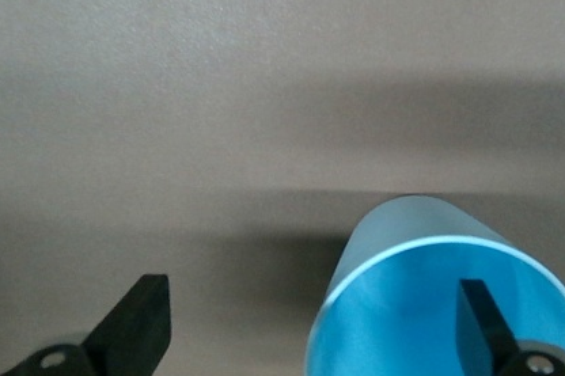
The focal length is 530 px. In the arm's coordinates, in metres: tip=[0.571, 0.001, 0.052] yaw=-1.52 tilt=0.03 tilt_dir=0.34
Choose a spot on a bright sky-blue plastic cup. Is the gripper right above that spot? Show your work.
Bright sky-blue plastic cup: pixel (383, 364)
Going straight down, the gripper lands at: (313, 310)
Gap right in the image ~ 0.022 m
Gap up in the image ~ -0.031 m
Image right, in the arm's axes = (cos(yaw), sin(yaw)) = (cos(-1.52), sin(-1.52)) = (0.051, -0.999)
Image up, in the arm's axes = (-sin(yaw), cos(yaw)) = (0.999, 0.051)
Move = gap right * image right + gap up * image up = 0.022 * (0.051, -0.999) + (-0.031) * (0.999, 0.051) = (-0.030, -0.024) m
Target = tip + move = (0.571, 0.001) + (-0.030, -0.024) = (0.541, -0.023) m
Length of the move = sqrt((-0.030)**2 + (-0.024)**2) = 0.038 m
Lined up (within 0.02 m)? 0.038 >= 0.02, so no
